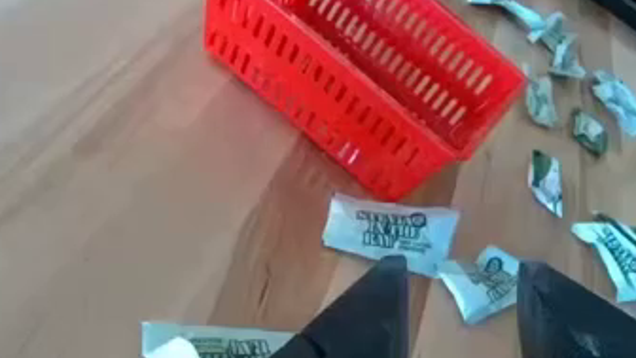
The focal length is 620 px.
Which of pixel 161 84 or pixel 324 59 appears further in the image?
pixel 161 84

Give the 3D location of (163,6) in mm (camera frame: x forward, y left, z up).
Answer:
(332, 77, 88)

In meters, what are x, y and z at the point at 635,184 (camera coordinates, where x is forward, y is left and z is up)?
(0.429, -0.237, -0.004)

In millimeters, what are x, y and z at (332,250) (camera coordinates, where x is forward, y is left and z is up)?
(272, -7, -32)

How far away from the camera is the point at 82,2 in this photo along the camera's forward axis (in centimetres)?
30.8

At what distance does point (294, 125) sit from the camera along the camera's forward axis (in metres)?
0.314

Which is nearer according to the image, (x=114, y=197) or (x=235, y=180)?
(x=114, y=197)

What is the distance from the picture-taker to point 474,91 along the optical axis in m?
0.349

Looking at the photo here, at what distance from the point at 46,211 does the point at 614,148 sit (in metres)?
0.396

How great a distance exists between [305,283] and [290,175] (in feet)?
0.189

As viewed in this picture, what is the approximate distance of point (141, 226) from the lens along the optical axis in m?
0.243

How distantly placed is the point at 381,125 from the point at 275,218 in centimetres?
6.1

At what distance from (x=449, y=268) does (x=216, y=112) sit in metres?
0.132

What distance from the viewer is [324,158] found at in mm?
308

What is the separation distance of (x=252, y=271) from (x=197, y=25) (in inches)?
5.83

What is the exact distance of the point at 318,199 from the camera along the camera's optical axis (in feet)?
0.947

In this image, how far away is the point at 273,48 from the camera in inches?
11.33

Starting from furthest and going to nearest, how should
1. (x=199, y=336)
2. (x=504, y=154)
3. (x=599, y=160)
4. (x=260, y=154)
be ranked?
1. (x=599, y=160)
2. (x=504, y=154)
3. (x=260, y=154)
4. (x=199, y=336)

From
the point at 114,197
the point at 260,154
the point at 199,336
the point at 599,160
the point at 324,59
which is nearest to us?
the point at 199,336

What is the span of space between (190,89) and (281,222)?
0.262ft

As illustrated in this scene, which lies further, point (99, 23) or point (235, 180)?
point (99, 23)

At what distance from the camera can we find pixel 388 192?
0.294m

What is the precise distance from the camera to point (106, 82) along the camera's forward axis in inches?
11.13
